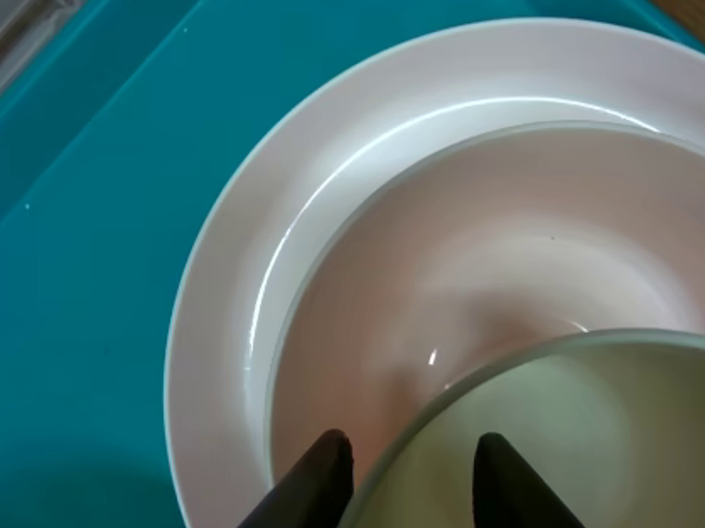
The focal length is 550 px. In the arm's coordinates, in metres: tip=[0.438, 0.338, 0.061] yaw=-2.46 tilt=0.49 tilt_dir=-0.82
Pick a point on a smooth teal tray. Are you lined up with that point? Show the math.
Smooth teal tray: at (53, 218)
Spot straight below the gripper: (416, 407)
Error right in the image: about -0.112 m
Error up in the image: about 0.051 m
Image right, in the arm's axes = (cos(yaw), sin(yaw)) = (cos(-2.46), sin(-2.46)) = (-0.777, -0.630)
Image up, in the arm's axes = (-sin(yaw), cos(yaw)) = (0.630, -0.777)
Move = error right * image right + error up * image up = -0.112 * (-0.777, -0.630) + 0.051 * (0.630, -0.777) = (0.119, 0.031) m
Goal = tip + move = (0.438, 0.338) + (0.119, 0.031) = (0.557, 0.369) m
Distance to move = sqrt(0.119^2 + 0.031^2) = 0.123 m
Lined up (within 0.02 m)? 0.123 >= 0.02, so no
